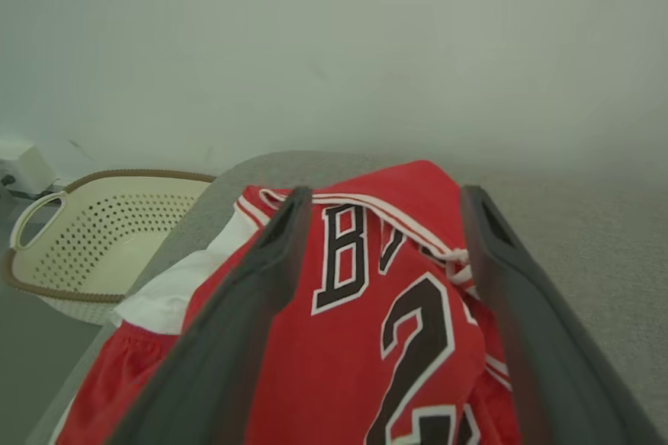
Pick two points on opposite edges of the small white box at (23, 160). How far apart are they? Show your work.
Actual span ~ 8.8 cm
Edges: (0, 181), (37, 149)
Apparent span = sqrt((37 - 0)**2 + (181 - 149)**2) = 49 px
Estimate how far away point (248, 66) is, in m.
0.461
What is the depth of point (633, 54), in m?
0.372
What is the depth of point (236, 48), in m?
0.447
